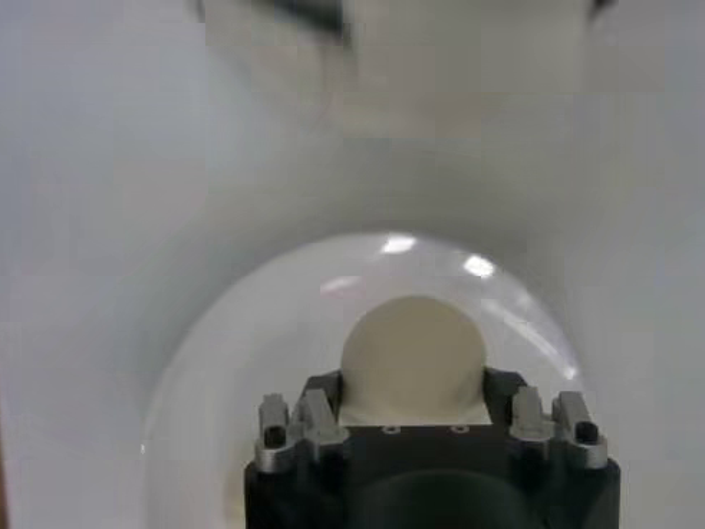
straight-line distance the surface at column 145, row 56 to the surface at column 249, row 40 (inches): 2.7
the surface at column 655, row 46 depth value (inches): 14.2
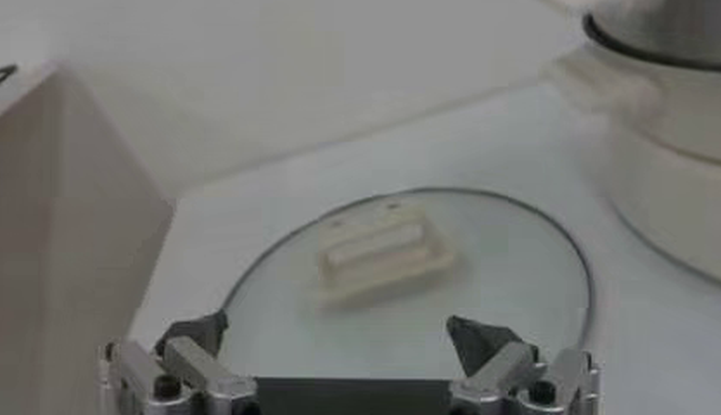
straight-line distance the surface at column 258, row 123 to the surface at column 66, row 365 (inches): 19.9
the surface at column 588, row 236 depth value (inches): 17.2
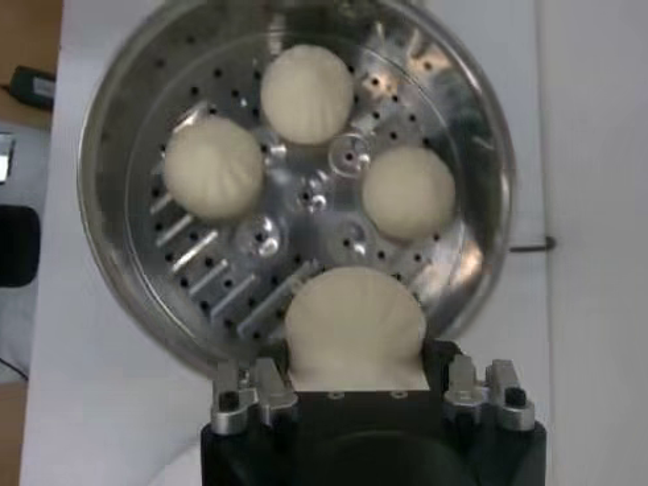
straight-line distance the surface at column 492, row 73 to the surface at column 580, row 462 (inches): 19.0
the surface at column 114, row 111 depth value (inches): 11.8
